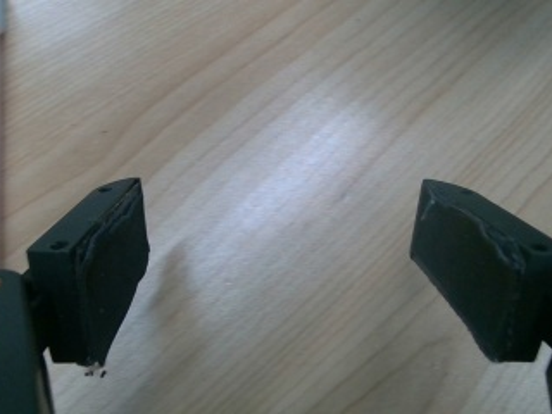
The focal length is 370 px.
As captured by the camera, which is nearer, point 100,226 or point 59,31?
point 100,226

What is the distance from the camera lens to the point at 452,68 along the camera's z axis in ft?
0.514

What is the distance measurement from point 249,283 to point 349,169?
0.054 meters

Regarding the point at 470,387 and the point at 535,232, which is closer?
the point at 535,232

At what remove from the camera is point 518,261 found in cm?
7.1

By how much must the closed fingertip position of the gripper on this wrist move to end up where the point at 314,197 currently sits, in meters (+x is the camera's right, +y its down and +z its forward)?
(0.009, -0.010, 0.019)

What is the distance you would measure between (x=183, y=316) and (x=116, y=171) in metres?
0.057

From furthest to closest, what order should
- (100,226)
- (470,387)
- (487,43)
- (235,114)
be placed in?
1. (487,43)
2. (235,114)
3. (470,387)
4. (100,226)

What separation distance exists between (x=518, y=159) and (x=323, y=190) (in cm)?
7.4

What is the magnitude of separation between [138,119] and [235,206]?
51mm

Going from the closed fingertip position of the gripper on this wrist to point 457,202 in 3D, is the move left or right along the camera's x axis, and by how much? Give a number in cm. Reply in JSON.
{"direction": "right", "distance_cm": 3.8}

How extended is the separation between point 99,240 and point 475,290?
3.13 inches

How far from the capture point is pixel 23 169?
0.128 metres

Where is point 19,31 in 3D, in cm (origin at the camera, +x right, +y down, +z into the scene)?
(-10.8, -7.4, 15.1)

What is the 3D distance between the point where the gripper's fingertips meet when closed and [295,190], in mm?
23

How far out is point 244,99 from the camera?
0.145 meters

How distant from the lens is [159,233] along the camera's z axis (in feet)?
0.405

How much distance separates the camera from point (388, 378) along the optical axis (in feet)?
0.369

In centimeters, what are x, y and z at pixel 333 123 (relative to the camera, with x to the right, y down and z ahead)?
(2.2, -3.2, 14.4)

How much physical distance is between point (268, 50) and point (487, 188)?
0.100 m

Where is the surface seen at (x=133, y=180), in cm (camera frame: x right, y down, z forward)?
(-3.7, -0.7, 9.4)

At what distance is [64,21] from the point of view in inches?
6.08

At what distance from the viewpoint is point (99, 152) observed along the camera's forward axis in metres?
0.133

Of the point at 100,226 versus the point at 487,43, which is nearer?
the point at 100,226

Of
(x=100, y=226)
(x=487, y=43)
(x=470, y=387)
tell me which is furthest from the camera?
(x=487, y=43)

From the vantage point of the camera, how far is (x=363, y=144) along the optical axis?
0.141 m

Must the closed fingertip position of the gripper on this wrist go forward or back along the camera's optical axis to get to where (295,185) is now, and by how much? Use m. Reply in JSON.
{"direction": "forward", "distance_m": 0.020}
